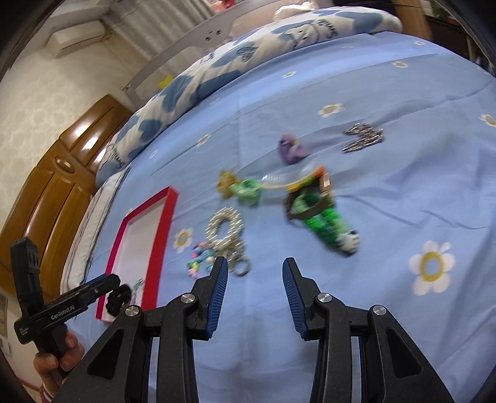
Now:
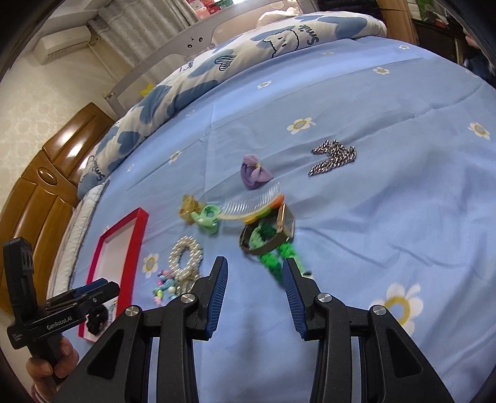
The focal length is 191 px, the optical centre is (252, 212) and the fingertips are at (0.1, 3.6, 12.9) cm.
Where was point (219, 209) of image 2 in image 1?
[258, 182]
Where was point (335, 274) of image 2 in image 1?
[377, 233]
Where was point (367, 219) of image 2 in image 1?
[399, 188]
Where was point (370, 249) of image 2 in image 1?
[405, 213]
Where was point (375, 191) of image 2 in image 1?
[404, 165]
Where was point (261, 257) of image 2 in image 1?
[306, 221]
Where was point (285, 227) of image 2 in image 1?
[329, 193]
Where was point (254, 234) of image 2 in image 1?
[298, 201]
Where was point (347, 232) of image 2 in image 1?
[383, 198]
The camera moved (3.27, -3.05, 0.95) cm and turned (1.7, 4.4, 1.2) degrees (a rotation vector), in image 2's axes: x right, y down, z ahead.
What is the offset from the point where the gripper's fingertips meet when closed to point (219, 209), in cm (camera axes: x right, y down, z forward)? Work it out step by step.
Same point in image 1: (258, 182)
Lens distortion: small
With the camera's turn undone = (258, 182) rotated by (-1.7, -4.4, -1.2) degrees = (243, 188)
Disparity in x = 243 - 219 = 24 px
Pixels from centre = 243 - 252 = -9 px
Depth = (focal length × move right - pixels from centre × move ahead) / disparity = (191 × 3.27 - (-9) × 0.95) / 24 = (624.57 - (-8.55)) / 24 = 633.12 / 24 = 26.4 cm
Right of the camera = (x - centre x) × depth / focal length = (219 - 252) × 26.4 / 191 = -4.6 cm
Down from the camera = (y - centre y) × depth / focal length = (209 - 212) × 26.4 / 191 = -0.4 cm
From the fingertips = (right, down, depth) - fingertips = (-4.6, -0.4, 26.4) - (0.1, 3.6, 12.9) = (-4.7, -4.0, 13.5) cm
Is that point where the fingertips would close? no
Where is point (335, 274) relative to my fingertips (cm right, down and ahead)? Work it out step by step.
Same point in image 1: (377, 233)
Lens distortion: too large to triangulate
Estimated depth ≈ 14.7 cm
Right of the camera ≈ 7.2 cm
Down from the camera ≈ 5.3 cm
From the fingertips = (right, down, depth) - fingertips = (7.2, 5.3, 14.7) - (0.1, 3.6, 12.9) = (7.1, 1.7, 1.8) cm
Is that point where the fingertips would close? no
